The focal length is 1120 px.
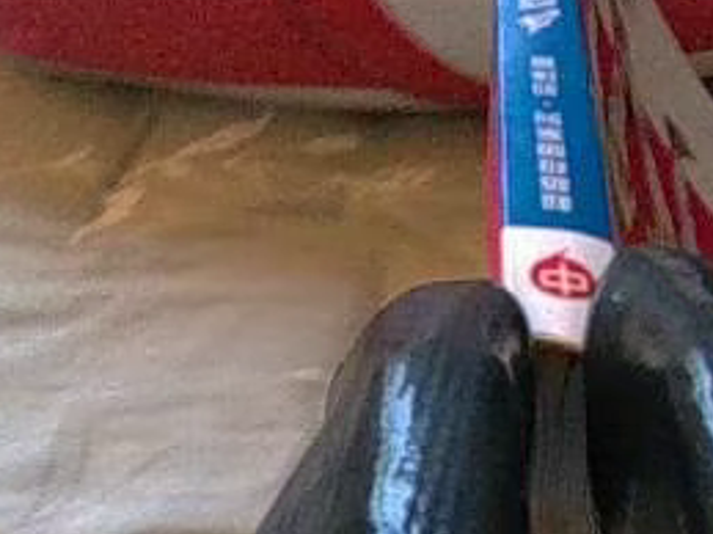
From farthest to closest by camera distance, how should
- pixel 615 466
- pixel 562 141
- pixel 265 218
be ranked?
pixel 265 218 → pixel 562 141 → pixel 615 466

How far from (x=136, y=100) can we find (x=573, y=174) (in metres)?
0.65

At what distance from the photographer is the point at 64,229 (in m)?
0.65

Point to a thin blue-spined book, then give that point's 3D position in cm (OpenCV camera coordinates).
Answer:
[549, 28], at (2.3, -2.9, 13.5)

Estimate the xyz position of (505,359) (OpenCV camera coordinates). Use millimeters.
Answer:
(10, 6, 76)

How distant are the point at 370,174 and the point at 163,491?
244mm

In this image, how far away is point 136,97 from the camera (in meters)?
0.74

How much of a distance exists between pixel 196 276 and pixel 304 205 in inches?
3.11

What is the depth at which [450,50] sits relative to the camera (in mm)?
626

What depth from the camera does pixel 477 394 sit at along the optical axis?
0.07 m

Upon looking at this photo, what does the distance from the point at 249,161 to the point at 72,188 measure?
0.10m

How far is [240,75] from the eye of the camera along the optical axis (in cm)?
67.3

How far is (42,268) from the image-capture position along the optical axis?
2.049 feet

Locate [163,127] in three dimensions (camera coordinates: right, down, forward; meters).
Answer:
(-0.118, -0.084, 0.714)

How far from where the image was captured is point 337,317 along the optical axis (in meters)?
0.58

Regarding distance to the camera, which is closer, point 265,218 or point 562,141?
point 562,141

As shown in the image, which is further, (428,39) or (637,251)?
(428,39)

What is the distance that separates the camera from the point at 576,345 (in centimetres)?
9.1
